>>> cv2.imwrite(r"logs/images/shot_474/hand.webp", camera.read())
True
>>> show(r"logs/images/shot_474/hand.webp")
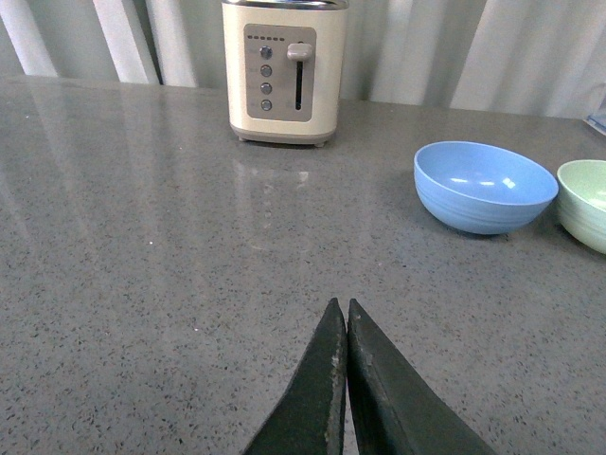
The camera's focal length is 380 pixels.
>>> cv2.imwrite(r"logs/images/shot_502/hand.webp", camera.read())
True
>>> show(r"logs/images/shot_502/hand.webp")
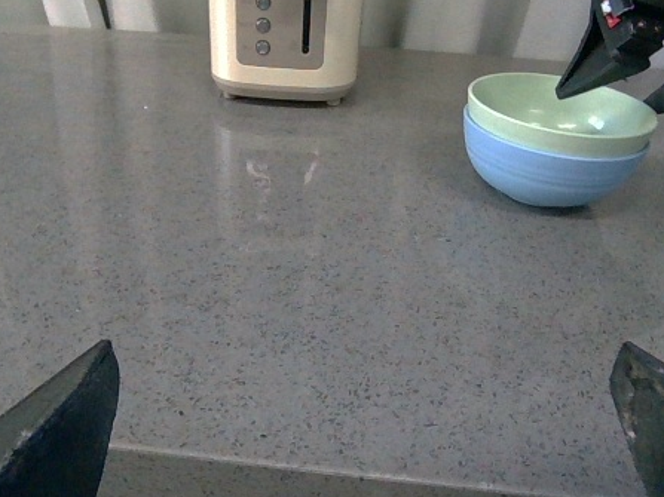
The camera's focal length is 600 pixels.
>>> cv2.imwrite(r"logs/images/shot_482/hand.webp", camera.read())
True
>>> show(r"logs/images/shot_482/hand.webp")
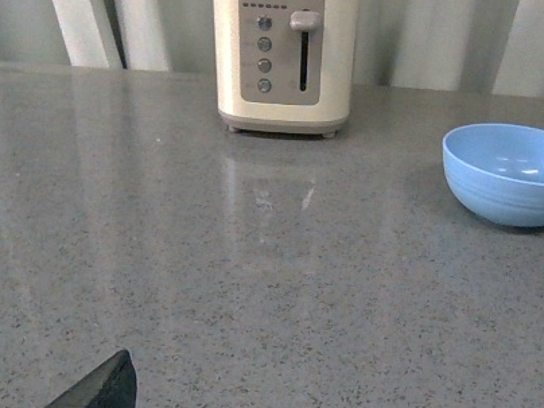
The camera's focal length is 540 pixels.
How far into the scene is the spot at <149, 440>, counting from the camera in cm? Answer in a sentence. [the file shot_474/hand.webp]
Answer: The z-distance from the camera to the spot at <149, 440> is 20.5 centimeters.
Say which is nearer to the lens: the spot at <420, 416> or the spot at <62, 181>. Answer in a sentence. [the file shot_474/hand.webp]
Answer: Of the spot at <420, 416> and the spot at <62, 181>, the one in front from the camera's view is the spot at <420, 416>.
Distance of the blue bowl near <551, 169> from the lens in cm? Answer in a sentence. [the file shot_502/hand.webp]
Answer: Measured from the camera, the blue bowl near <551, 169> is 40.9 centimeters away.
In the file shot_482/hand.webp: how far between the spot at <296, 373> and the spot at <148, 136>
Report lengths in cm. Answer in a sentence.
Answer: A straight line from the spot at <296, 373> to the spot at <148, 136> would be 40.3 centimeters long.
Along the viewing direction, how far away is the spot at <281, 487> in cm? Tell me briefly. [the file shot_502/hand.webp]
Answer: The depth of the spot at <281, 487> is 25.9 centimeters.
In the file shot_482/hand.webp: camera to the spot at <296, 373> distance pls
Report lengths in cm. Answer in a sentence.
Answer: The photo places the spot at <296, 373> at a depth of 29.4 centimeters.
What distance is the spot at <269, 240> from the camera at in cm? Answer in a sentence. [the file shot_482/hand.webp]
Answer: The spot at <269, 240> appears at a camera distance of 42.2 centimeters.
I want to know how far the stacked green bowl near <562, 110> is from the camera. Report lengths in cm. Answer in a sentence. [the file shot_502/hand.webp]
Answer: Measured from the camera, the stacked green bowl near <562, 110> is 50.7 centimeters away.
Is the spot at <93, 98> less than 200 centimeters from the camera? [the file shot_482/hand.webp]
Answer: Yes
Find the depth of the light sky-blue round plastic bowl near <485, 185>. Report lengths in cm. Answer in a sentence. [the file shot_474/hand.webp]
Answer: The light sky-blue round plastic bowl near <485, 185> lies at roughly 41.9 centimeters from the camera.
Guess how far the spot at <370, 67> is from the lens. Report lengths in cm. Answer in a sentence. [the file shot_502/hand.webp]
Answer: Judging by eye, the spot at <370, 67> is 74.3 centimeters from the camera.
